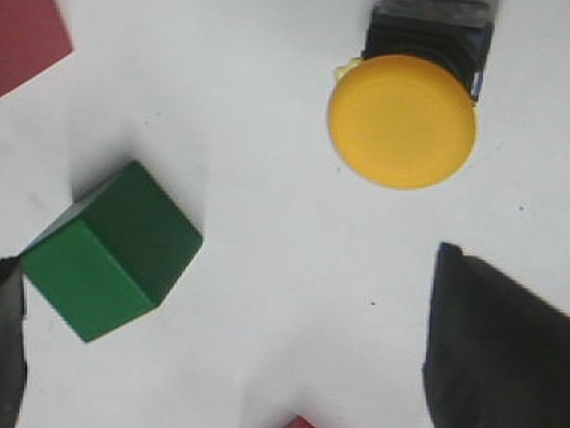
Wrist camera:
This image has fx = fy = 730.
Operator: camera to the spot at pixel x=134, y=353 distance pls
A rough figure will do. Say it as you would aloud.
Robot: thirty-seven centimetres
Operator: Depth-wise, how much farther is the spot at pixel x=32, y=274 than the spot at pixel x=419, y=171? A rough figure will do. Say it as you would aloud.
Robot: ten centimetres
Operator: Could you figure out which of the spot at pixel x=234, y=259 and the spot at pixel x=569, y=256 is farther away?
Robot: the spot at pixel x=234, y=259
Operator: In this image, is the spot at pixel x=495, y=286 over 7 centimetres away from the camera?
Robot: yep
Operator: Tell me how far into the scene the spot at pixel x=456, y=54 sits, measured from the camera. A rough figure will do. Say it as you would aloud.
Robot: twenty centimetres
Operator: Estimate, in the real 3D scene, the distance from the spot at pixel x=134, y=353 to the spot at pixel x=495, y=286. A rough figure will do. Say it as you would aloud.
Robot: twenty-nine centimetres
